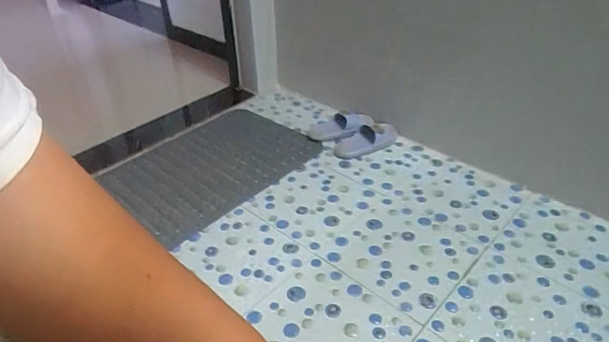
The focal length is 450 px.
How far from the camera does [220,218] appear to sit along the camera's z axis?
122.0 centimetres

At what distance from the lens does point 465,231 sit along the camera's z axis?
3.878ft

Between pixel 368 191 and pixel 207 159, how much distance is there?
1.710ft

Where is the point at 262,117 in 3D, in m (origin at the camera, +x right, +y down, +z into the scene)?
(-0.156, -0.199, 1.644)

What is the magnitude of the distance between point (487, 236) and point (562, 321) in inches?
10.57

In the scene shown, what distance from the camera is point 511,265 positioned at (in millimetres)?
1074

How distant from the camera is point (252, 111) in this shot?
5.518ft

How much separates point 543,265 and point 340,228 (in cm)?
49.2

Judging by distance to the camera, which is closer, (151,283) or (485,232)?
(151,283)

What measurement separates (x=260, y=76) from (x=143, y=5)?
4.811 ft

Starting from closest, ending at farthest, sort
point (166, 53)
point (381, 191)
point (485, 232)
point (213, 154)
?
1. point (485, 232)
2. point (381, 191)
3. point (213, 154)
4. point (166, 53)

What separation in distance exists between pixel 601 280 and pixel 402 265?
445mm

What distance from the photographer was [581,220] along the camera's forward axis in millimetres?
1227

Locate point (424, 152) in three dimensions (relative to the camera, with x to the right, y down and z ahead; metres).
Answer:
(0.388, -0.060, 1.468)

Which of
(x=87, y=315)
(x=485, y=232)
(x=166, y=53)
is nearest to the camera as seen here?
(x=87, y=315)

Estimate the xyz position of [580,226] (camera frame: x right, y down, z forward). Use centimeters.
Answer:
(73.7, 14.8, 121.3)

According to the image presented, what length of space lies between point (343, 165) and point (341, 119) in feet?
0.579

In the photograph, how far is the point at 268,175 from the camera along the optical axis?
4.505 ft

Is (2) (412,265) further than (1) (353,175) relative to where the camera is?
No

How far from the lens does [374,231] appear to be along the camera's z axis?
1174 mm

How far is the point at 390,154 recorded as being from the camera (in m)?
1.481

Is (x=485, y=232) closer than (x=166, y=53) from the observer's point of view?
Yes

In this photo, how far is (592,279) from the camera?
1047mm
